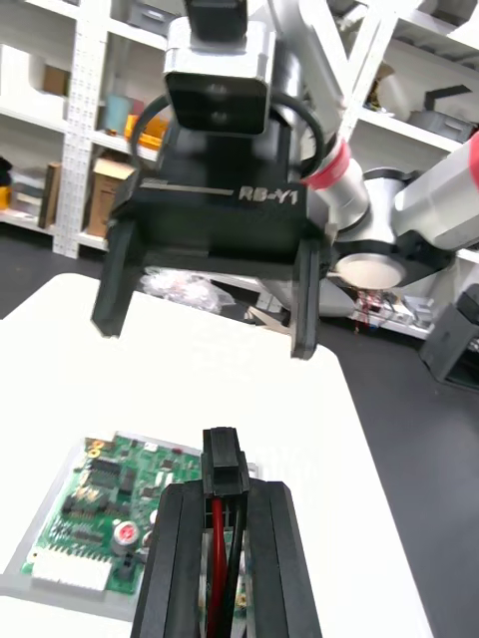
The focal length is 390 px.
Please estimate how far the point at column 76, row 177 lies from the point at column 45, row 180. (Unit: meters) About 0.18 meters.
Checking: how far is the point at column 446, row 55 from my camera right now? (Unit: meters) About 2.43 meters.
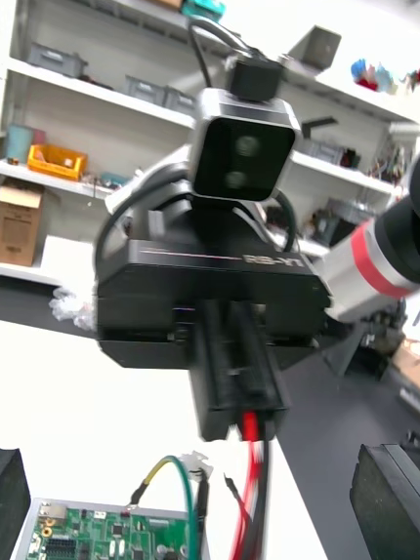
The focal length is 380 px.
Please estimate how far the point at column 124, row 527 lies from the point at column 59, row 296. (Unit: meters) About 2.20 meters.
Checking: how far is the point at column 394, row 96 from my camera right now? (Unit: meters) About 2.65 meters.
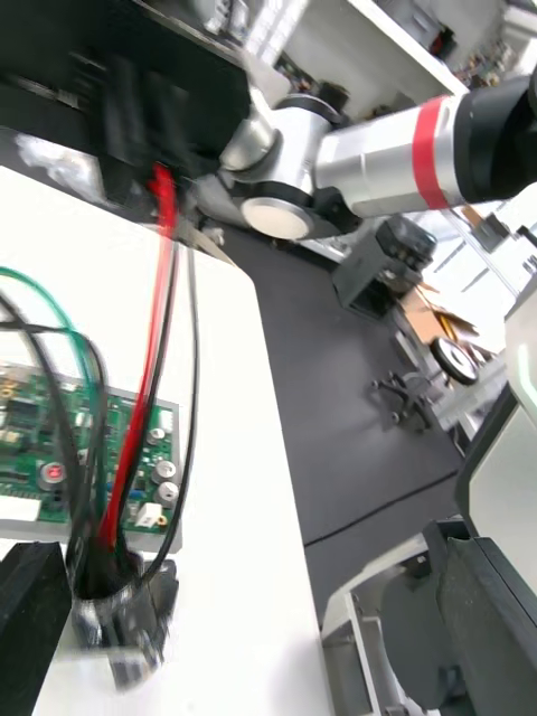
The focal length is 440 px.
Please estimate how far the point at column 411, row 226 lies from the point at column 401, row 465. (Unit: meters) About 1.52 meters.
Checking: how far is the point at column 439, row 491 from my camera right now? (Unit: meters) About 2.43 meters.
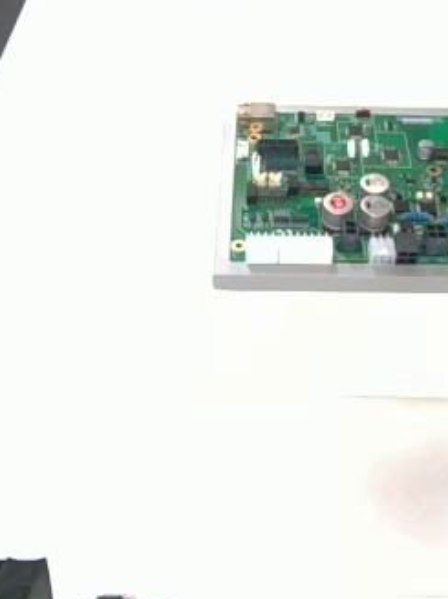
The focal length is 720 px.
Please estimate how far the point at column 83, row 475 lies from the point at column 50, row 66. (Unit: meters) About 0.49 meters.
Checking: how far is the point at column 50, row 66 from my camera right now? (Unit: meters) About 0.80 meters.
